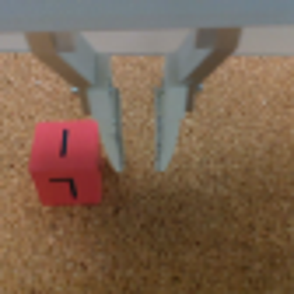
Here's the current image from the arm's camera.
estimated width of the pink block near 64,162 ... 36 mm
